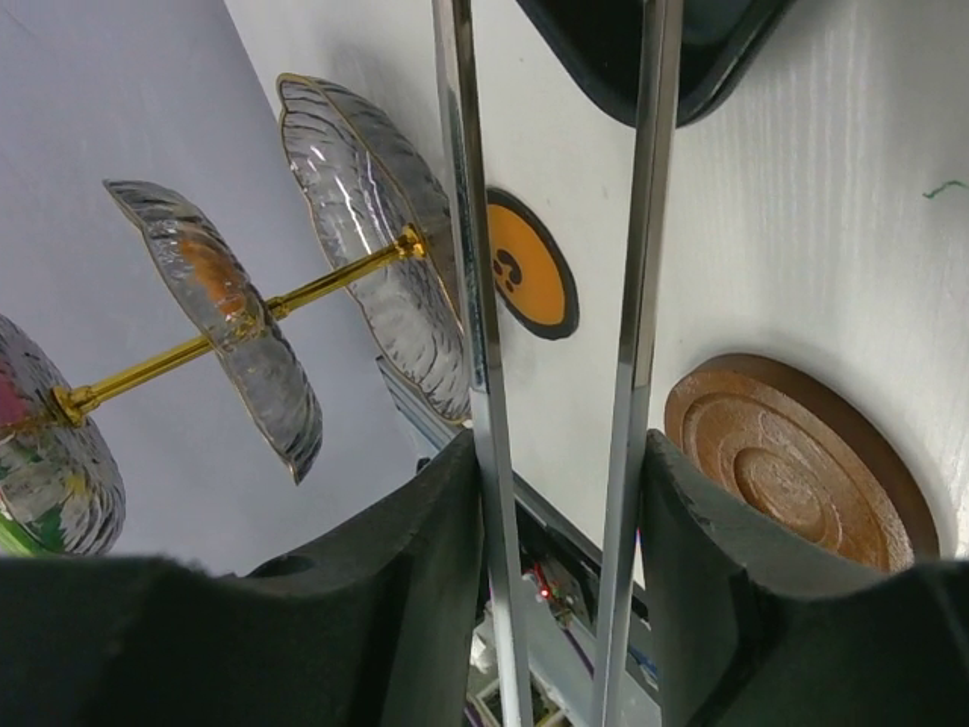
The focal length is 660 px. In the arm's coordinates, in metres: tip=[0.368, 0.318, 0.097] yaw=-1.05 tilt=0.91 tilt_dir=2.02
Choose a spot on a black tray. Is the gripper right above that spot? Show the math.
Black tray: at (604, 52)
Where the gripper would land: (802, 287)
Gap right in the image: about -0.069 m
Gap up in the image: about 0.047 m
Image right, in the arm's axes = (cos(yaw), sin(yaw)) = (cos(-1.05), sin(-1.05)) = (0.498, -0.867)
Image up, in the arm's axes = (-sin(yaw), cos(yaw)) = (0.867, 0.498)
Move = gap right * image right + gap up * image up = -0.069 * (0.498, -0.867) + 0.047 * (0.867, 0.498) = (0.006, 0.083) m
New position = tip + move = (0.368, 0.318) + (0.006, 0.083) = (0.374, 0.401) m
Length of the move = sqrt(0.006^2 + 0.083^2) = 0.083 m
Lined up (within 0.02 m)? 0.083 >= 0.02, so no
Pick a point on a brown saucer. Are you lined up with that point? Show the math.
Brown saucer: at (777, 439)
Where the gripper would land: (802, 287)
Gap right in the image: about 0.013 m, ignoring height (the point only appears left of the landing spot because of the viewpoint)
Gap up in the image: about -0.054 m
Image right, in the arm's axes = (cos(yaw), sin(yaw)) = (cos(-1.05), sin(-1.05)) = (0.498, -0.867)
Image up, in the arm's axes = (-sin(yaw), cos(yaw)) = (0.867, 0.498)
Move = gap right * image right + gap up * image up = 0.013 * (0.498, -0.867) + (-0.054) * (0.867, 0.498) = (-0.040, -0.038) m
New position = tip + move = (0.368, 0.318) + (-0.040, -0.038) = (0.328, 0.280) m
Length of the move = sqrt((-0.040)^2 + (-0.038)^2) = 0.055 m
Lined up (within 0.02 m)? 0.055 >= 0.02, so no
